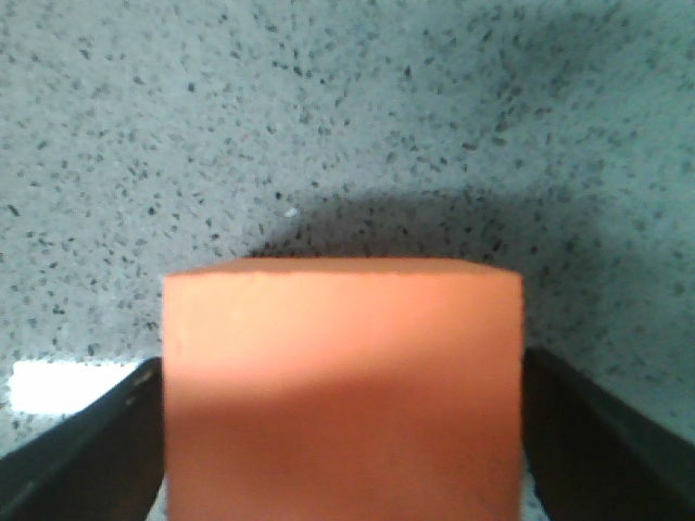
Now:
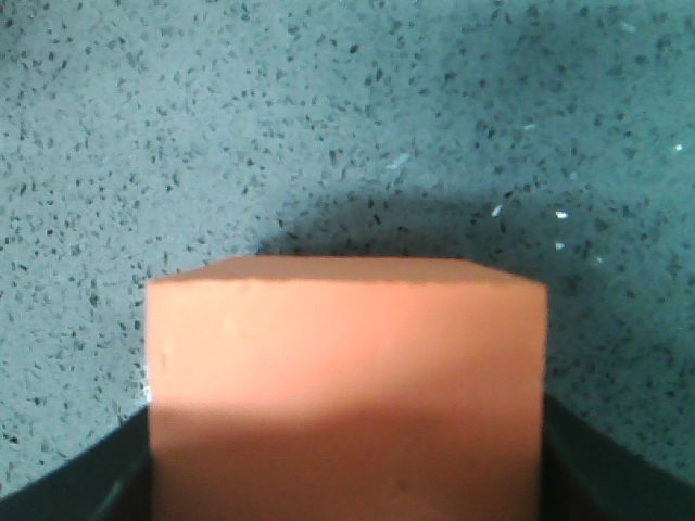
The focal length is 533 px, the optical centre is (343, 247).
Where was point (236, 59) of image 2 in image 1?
out of view
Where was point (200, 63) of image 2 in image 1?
out of view
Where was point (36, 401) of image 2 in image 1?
out of view
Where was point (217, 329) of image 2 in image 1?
moved
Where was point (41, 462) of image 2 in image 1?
out of view
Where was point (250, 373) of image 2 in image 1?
moved
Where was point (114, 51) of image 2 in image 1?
out of view
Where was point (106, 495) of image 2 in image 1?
on the gripper
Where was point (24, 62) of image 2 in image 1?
out of view
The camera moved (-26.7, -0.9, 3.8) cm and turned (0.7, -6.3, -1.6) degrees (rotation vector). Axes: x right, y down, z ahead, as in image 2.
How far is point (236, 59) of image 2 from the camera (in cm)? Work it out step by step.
Match in image 1: out of view, so can't triangulate
Estimated depth ~ 14.8 cm
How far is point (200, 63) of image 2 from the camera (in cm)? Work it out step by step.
Match in image 1: out of view, so can't triangulate
Estimated depth ~ 14.9 cm
